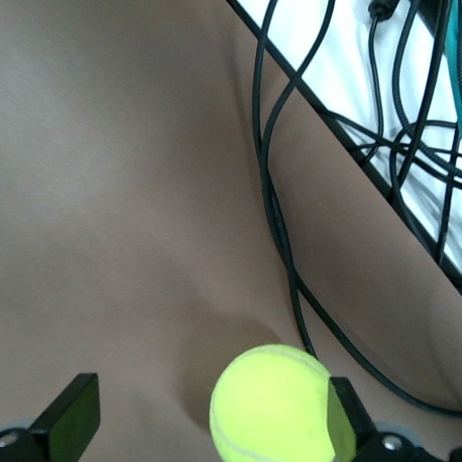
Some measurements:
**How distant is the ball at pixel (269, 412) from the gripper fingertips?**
0.027 metres

